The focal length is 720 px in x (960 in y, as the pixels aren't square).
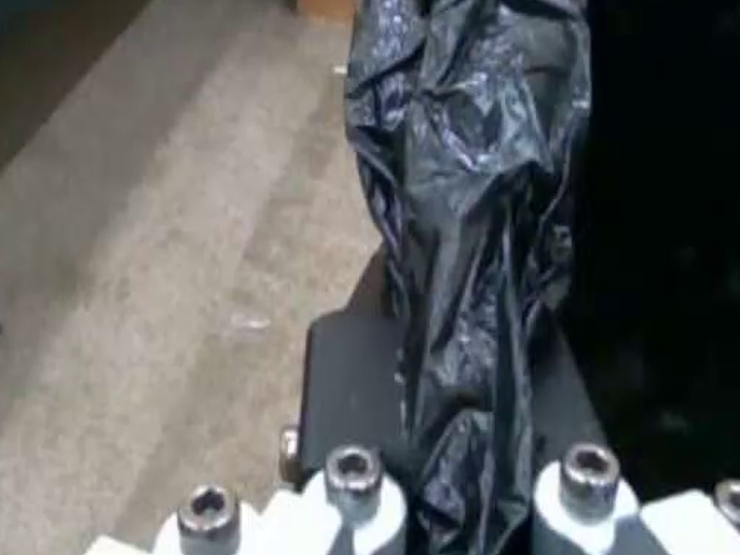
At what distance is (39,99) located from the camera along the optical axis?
89.3 cm

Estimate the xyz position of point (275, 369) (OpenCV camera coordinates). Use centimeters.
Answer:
(-8.4, 6.1, 63.7)

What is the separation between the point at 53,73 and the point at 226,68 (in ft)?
0.73

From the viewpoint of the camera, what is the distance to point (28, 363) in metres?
0.62

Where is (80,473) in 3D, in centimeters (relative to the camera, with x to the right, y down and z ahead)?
(-22.5, 11.4, 55.3)

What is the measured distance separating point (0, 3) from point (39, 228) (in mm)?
211

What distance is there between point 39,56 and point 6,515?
58.4 cm

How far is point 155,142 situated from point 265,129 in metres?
0.13

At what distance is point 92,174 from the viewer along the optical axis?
80.0cm

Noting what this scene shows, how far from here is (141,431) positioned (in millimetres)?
583

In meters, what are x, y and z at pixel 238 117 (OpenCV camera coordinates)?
(-0.164, -0.149, 0.902)

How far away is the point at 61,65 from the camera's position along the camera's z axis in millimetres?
950

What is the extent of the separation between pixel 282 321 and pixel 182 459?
151 millimetres

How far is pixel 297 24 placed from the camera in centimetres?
107.8

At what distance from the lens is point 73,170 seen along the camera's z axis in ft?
2.64

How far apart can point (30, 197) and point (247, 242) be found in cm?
24.1

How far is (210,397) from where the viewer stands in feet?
2.01

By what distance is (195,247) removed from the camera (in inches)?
28.98
